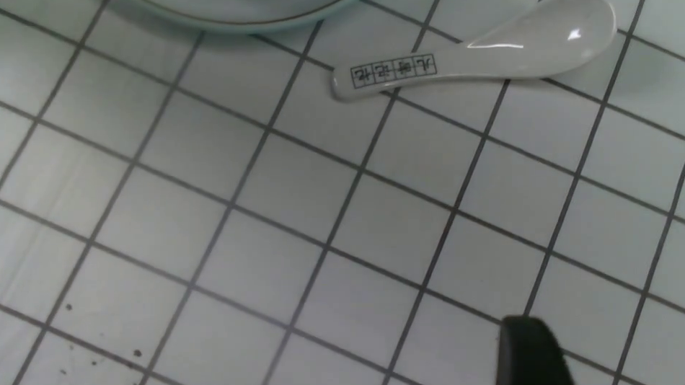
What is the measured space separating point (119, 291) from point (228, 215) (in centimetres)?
5.7

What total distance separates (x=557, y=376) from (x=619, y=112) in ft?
0.857

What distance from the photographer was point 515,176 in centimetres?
31.0

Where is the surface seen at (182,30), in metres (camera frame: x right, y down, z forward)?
(-0.076, -0.078, 0.321)

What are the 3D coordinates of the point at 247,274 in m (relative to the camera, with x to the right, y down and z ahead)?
(-0.042, 0.037, 0.298)

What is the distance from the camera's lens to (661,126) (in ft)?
1.039

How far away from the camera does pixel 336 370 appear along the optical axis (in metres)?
0.290

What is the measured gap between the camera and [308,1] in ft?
1.025

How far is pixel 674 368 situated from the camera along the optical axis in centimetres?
29.2

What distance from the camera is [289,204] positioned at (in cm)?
30.5

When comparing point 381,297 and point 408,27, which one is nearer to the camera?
point 381,297

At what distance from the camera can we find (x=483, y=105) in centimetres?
31.7

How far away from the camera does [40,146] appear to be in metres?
0.308

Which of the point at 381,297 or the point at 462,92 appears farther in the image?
the point at 462,92

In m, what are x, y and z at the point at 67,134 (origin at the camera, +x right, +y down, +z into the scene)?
(-0.125, -0.027, 0.310)

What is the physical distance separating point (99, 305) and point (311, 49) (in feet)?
0.499

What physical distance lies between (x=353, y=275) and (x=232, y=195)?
6.7 cm

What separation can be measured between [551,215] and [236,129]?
154mm

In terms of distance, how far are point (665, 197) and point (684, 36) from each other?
0.286 feet

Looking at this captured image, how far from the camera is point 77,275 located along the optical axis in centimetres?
29.7

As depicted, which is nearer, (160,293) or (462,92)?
(160,293)
